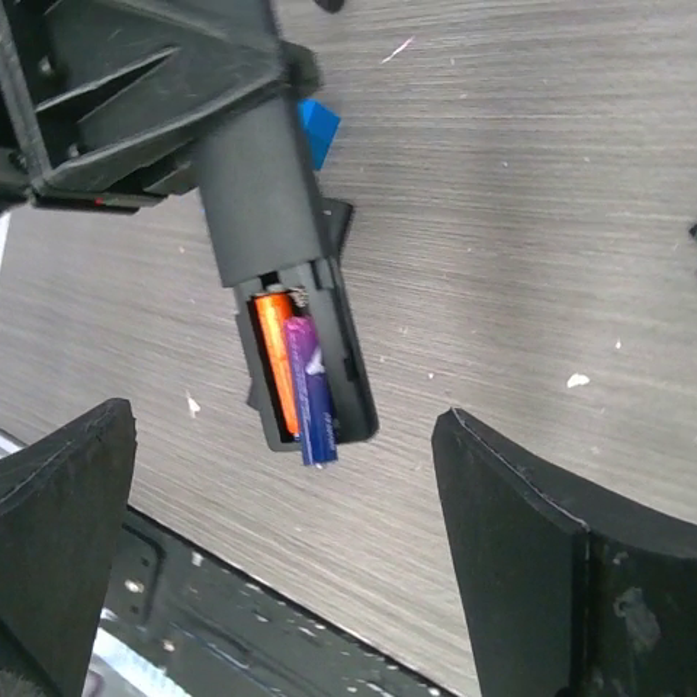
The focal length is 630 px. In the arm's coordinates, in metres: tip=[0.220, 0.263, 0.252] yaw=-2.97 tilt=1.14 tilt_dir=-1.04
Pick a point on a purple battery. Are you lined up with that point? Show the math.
Purple battery: at (315, 410)
Where the gripper would land if it went straight down: (377, 425)
Gap right in the image ~ -0.011 m
Gap up in the image ~ 0.004 m
Image right, in the arm's axes = (cos(yaw), sin(yaw)) = (cos(-2.97), sin(-2.97)) = (-0.985, -0.171)
Image up, in the arm's axes = (-sin(yaw), cos(yaw)) = (0.171, -0.985)
Move = gap right * image right + gap up * image up = -0.011 * (-0.985, -0.171) + 0.004 * (0.171, -0.985) = (0.012, -0.002) m
New position = tip + move = (0.220, 0.263) + (0.012, -0.002) = (0.232, 0.261) m
Length of the move = sqrt(0.012**2 + (-0.002)**2) = 0.012 m
Lined up (within 0.02 m)? 0.012 < 0.02, so yes
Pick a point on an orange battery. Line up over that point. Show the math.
Orange battery: at (272, 305)
Where the gripper would land if it went straight down: (377, 425)
Gap right in the image ~ -0.025 m
Gap up in the image ~ 0.035 m
Image right, in the arm's axes = (cos(yaw), sin(yaw)) = (cos(-2.97), sin(-2.97)) = (-0.985, -0.171)
Image up, in the arm's axes = (-sin(yaw), cos(yaw)) = (0.171, -0.985)
Move = gap right * image right + gap up * image up = -0.025 * (-0.985, -0.171) + 0.035 * (0.171, -0.985) = (0.031, -0.030) m
New position = tip + move = (0.220, 0.263) + (0.031, -0.030) = (0.251, 0.233) m
Length of the move = sqrt(0.031**2 + (-0.030)**2) = 0.043 m
Already lined up (within 0.02 m)? 0.043 >= 0.02, so no
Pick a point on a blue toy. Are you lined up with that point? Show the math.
Blue toy: at (320, 122)
Where the gripper would land if it went straight down: (377, 425)
Gap right in the image ~ -0.133 m
Gap up in the image ~ 0.205 m
Image right, in the arm's axes = (cos(yaw), sin(yaw)) = (cos(-2.97), sin(-2.97)) = (-0.985, -0.171)
Image up, in the arm's axes = (-sin(yaw), cos(yaw)) = (0.171, -0.985)
Move = gap right * image right + gap up * image up = -0.133 * (-0.985, -0.171) + 0.205 * (0.171, -0.985) = (0.166, -0.179) m
New position = tip + move = (0.220, 0.263) + (0.166, -0.179) = (0.386, 0.084) m
Length of the move = sqrt(0.166**2 + (-0.179)**2) = 0.244 m
Lined up (within 0.02 m)? 0.244 >= 0.02, so no
